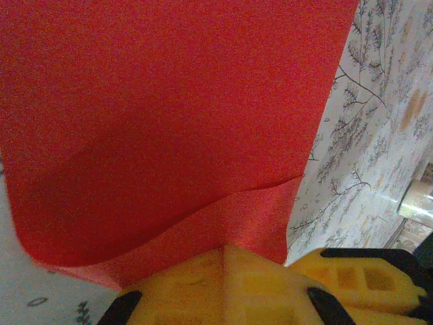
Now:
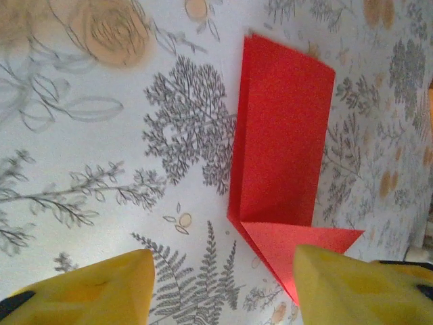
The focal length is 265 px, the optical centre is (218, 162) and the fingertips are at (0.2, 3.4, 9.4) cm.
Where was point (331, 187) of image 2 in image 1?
[336, 126]
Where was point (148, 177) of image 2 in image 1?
out of view
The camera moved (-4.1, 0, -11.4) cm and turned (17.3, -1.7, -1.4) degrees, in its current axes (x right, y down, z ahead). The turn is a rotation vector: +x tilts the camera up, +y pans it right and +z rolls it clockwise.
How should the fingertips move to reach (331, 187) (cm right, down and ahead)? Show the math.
Match in image 1: (336, 126)
Lens distortion: small
With the camera's turn undone = (336, 126) rotated by (-17.3, 1.7, 1.4) degrees = (346, 210)
Disparity in y = 210 − 187 = 23 px
Pixels from centre = 210 − 162 = 48 px
Depth = (focal length × move down − pixels from centre × move ahead) / disparity = (265 × 0 − 48 × (-11.4)) / 23 = (0 − (-547.2)) / 23 = 547.2 / 23 = 23.8 cm
Right of the camera = (x − centre x) × depth / focal length = (331 − 218) × 23.8 / 265 = 10.1 cm
Down from the camera = (y − centre y) × depth / focal length = (187 − 162) × 23.8 / 265 = 2.2 cm
From the fingertips = (right, down, depth) − fingertips = (10.1, 2.2, 23.8) − (0.2, 3.4, 9.4) = (9.9, -1.2, 14.4) cm
Between the fingers? no
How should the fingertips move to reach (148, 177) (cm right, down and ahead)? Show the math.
Match in image 1: out of view, so can't triangulate
Depth by eye ≈ 11.8 cm
Right of the camera = (x − centre x) × depth / focal length = (148 − 218) × 11.8 / 265 = -3.1 cm
Down from the camera = (y − centre y) × depth / focal length = (177 − 162) × 11.8 / 265 = 0.7 cm
From the fingertips = (right, down, depth) − fingertips = (-3.1, 0.7, 11.8) − (0.2, 3.4, 9.4) = (-3.3, -2.7, 2.4) cm
Between the fingers? no
